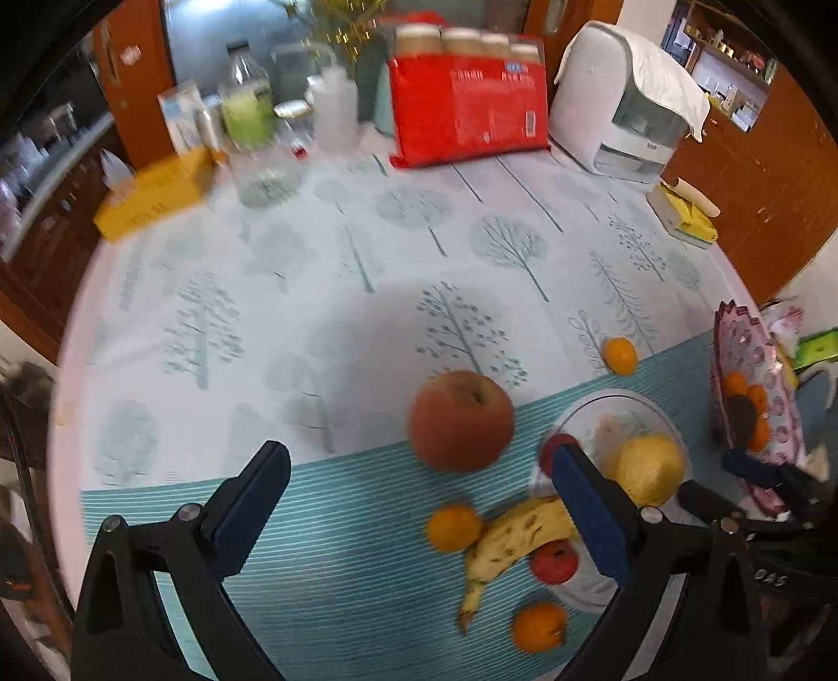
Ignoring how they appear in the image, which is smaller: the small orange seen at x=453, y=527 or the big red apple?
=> small orange
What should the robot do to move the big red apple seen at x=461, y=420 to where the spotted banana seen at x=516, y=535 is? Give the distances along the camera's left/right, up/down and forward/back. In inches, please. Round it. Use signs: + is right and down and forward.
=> 1, 3, 0
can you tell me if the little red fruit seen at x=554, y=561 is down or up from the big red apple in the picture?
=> down
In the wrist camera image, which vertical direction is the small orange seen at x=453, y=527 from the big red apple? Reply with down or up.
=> down
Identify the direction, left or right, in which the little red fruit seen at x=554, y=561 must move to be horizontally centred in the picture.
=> left
